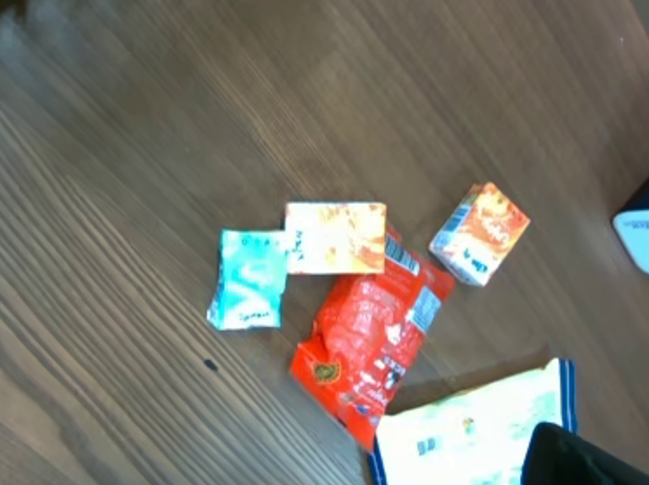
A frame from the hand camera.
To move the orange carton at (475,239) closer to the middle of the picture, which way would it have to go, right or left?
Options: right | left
left
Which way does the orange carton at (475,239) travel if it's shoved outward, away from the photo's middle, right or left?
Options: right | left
right
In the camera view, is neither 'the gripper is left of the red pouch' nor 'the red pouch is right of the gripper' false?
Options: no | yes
yes
